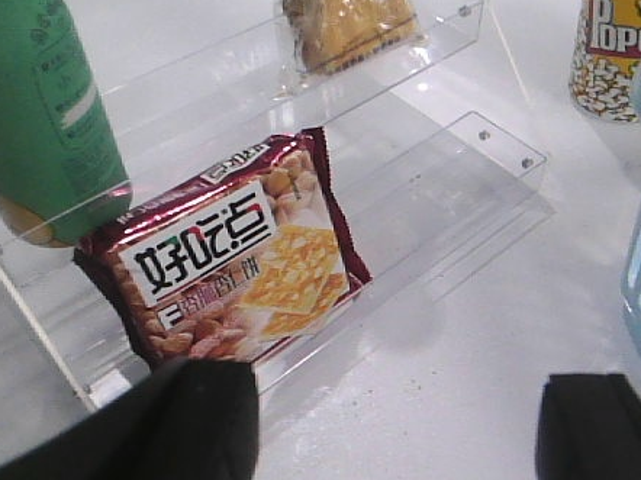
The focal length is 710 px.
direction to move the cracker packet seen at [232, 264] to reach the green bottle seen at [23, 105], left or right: left
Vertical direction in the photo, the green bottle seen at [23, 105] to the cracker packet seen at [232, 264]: down.
